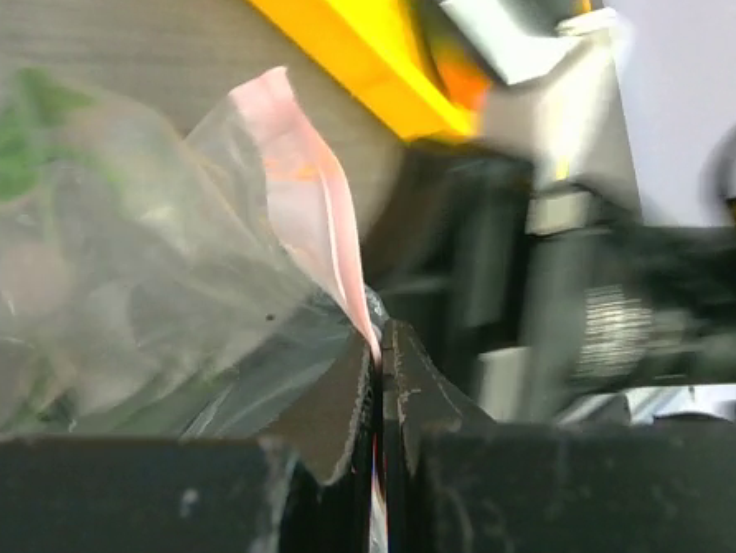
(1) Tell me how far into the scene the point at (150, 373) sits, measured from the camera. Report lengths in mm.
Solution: 298mm.
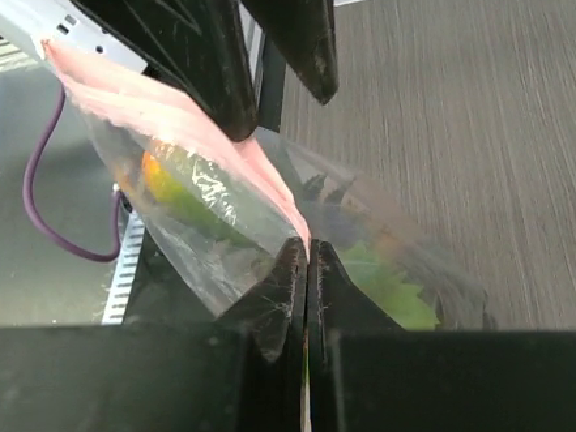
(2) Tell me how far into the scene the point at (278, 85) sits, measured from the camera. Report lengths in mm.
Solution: 600mm.
